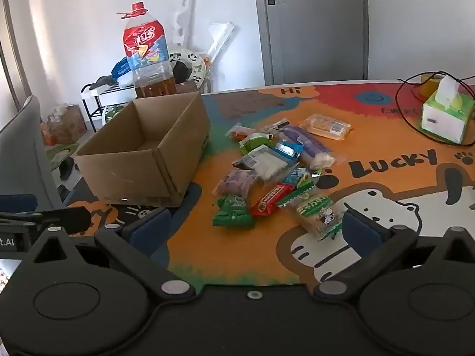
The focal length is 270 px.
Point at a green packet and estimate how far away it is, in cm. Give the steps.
Pixel: (231, 212)
Edge pixels: (233, 228), (234, 195)
Size in pixels = √((234 - 233)² + (228 - 195)²) = 33 px
Real size ≈ 4.2 cm
Distance from the camera = focal length · real size / size in pixels = 270 · 4.2 / 33 = 34.4 cm
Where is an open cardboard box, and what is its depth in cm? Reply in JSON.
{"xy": [147, 154], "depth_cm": 31.6}
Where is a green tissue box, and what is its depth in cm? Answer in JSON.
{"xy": [446, 116], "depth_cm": 41.5}
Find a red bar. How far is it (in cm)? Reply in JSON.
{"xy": [271, 198], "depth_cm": 34.8}
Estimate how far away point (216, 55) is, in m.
1.986
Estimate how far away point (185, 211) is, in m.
0.372
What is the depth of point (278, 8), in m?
1.876
